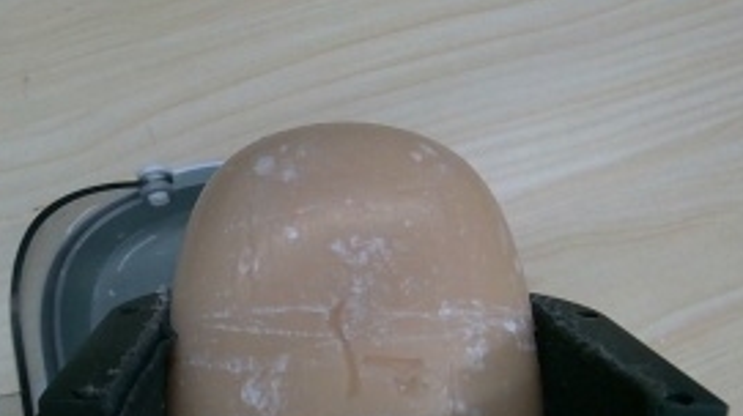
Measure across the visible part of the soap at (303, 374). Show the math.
Physical size ≈ 5.2 cm
Edges: (171, 374), (536, 374)
Size in pixels = 536 − 171 = 365 px
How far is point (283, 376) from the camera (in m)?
0.077
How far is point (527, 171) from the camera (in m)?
0.220
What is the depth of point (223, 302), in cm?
8.2
